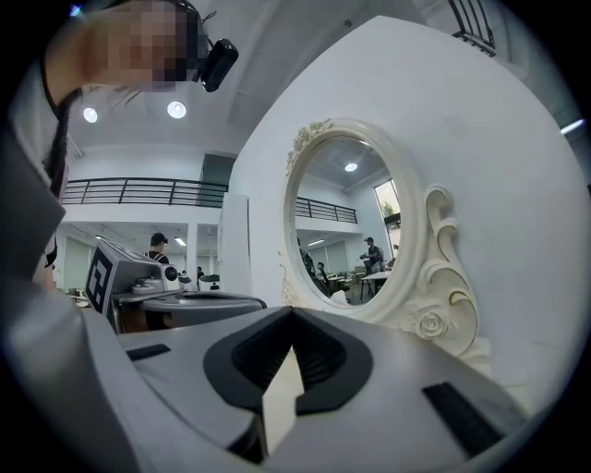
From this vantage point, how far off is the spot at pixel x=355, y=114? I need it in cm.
Its depth is about 29.6 centimetres.
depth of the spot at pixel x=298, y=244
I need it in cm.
It's roughly 59.0 centimetres from the lens.
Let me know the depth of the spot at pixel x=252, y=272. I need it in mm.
About 1111 millimetres from the camera.
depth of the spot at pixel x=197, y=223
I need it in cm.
278.6 centimetres or so.
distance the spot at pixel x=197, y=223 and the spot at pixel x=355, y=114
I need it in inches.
Roughly 136.8 inches.
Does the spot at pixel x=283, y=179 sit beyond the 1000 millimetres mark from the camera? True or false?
False.
